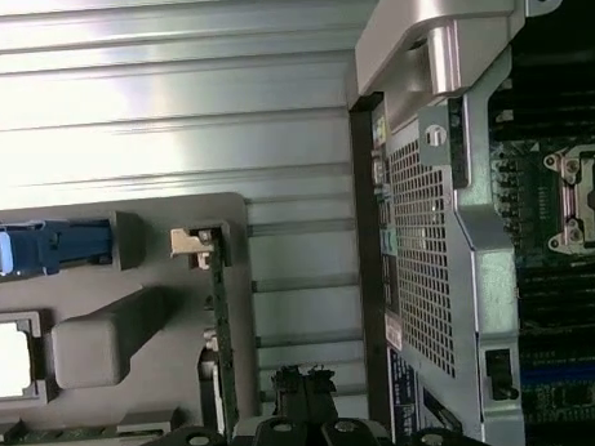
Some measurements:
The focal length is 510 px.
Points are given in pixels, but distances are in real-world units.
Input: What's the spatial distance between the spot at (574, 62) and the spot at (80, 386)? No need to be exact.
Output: 36 centimeters.
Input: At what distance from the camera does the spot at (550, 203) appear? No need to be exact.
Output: 35 centimeters.
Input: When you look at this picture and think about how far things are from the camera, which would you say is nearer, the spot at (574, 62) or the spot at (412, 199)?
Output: The spot at (412, 199).
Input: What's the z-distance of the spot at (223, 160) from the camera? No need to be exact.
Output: 36 centimeters.
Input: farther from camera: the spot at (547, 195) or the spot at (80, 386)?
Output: The spot at (547, 195).
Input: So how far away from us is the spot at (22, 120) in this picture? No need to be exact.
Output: 35 centimeters.
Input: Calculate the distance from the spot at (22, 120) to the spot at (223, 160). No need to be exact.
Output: 15 centimeters.
